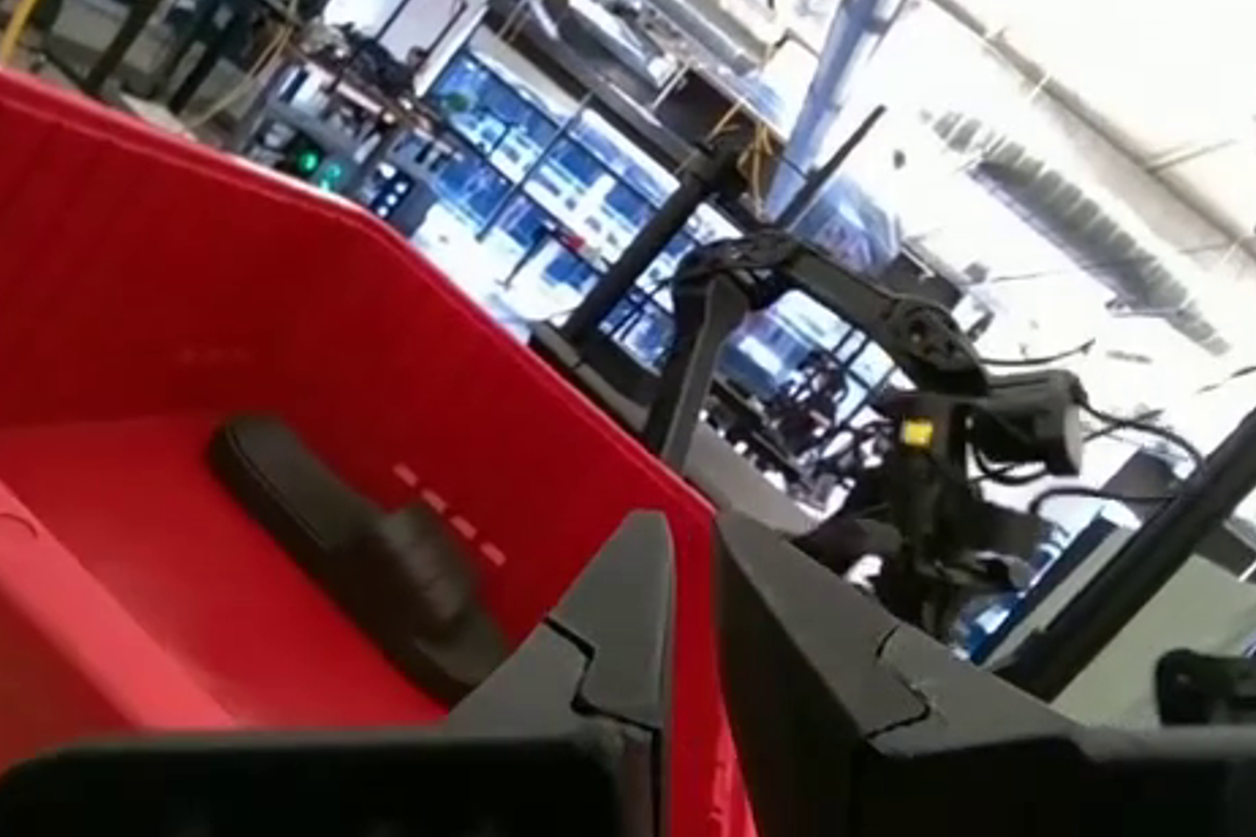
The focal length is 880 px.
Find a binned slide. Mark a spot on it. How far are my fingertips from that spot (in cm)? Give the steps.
Where the fingertips would meet: pixel (689, 540), depth: about 11.0 cm
Binned slide: pixel (357, 536), depth: about 61.2 cm
Ahead = object depth - fingertip depth = 61.2 - 11.0 = 50.2 cm
Right of the fingertips: about -18.4 cm
Down from the fingertips: about 8.5 cm
Straight-line distance = sqrt(ahead^2 + right^2 + down^2) = sqrt(50.2^2 + (-18.4)^2 + 8.5^2) = 54.1 cm
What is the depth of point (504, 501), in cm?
69.7
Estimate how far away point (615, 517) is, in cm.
68.9
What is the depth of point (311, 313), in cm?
70.7
